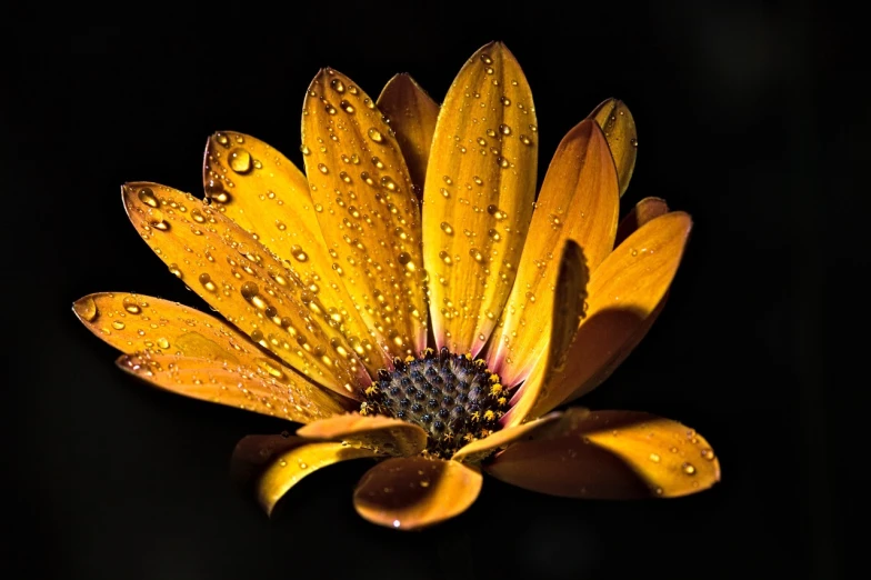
| the spot at pixel (167, 321) distance from viewpoint | 13.3 centimeters |
| the flower head seen at (416, 297) distance from viewpoint | 15.2 centimeters |
| the flower petal seen at (479, 196) distance from lens | 14.4 centimeters |
| distance the flower head seen at (416, 297) to the flower petal seen at (479, 196) | 1.3 centimeters |
